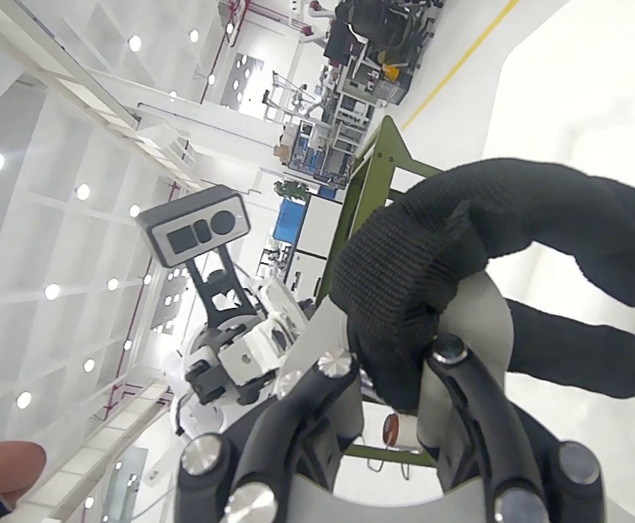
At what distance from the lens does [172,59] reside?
595.8 centimetres

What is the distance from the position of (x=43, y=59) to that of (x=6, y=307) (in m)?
2.588

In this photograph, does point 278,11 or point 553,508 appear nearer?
point 553,508

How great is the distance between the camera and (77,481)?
5191 millimetres

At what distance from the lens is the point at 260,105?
6.870 m

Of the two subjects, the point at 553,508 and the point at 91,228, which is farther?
the point at 91,228

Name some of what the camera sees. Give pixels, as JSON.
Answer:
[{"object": "black fabric-sleeved cable lock", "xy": [407, 286]}]

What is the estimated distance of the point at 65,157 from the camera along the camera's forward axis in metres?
4.553

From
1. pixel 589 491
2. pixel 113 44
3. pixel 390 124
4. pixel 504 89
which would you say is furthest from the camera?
pixel 113 44

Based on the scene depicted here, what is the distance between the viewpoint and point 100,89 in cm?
411.9

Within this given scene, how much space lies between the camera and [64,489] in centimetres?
501.5

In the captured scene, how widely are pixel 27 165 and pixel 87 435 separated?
4.332m

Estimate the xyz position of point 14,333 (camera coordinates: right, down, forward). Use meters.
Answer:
(-3.411, 0.817, 4.357)

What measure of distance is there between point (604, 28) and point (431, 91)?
3397mm

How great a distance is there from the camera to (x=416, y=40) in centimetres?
408.1

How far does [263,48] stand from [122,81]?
10.343ft

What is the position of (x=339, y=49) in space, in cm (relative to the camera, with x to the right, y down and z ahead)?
(26.8, -243.2, 418.8)

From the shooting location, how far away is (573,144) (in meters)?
0.376
